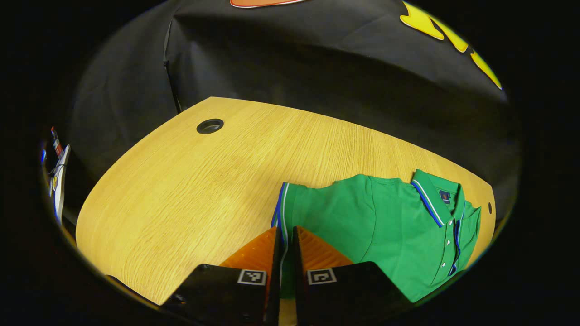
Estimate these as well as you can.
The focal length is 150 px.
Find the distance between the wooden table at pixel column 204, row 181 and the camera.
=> 16.5 centimeters
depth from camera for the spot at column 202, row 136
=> 22.8 centimeters
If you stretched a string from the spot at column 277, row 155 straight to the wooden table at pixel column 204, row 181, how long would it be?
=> 11.0 centimeters
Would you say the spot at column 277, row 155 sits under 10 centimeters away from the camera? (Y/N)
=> N
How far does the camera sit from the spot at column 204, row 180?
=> 16.6 centimeters
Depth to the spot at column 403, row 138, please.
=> 27.0 centimeters
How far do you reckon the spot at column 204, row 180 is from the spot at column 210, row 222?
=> 6.6 centimeters
